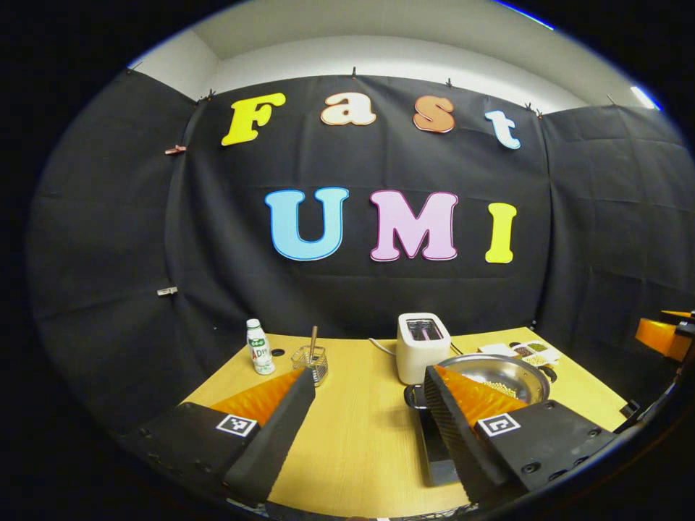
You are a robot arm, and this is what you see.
the pot at (503, 376) z distance from camera (meters): 0.395
the toaster at (421, 346) or the bottle at (259, 347) nearer camera: toaster
distance from camera to pixel (550, 173) (meters): 0.803
range to pixel (441, 305) (meters): 0.908
Distance (the toaster at (421, 346), the bottle at (259, 347)) (meters): 0.441
pixel (331, 241) depth estimate (meters): 0.898
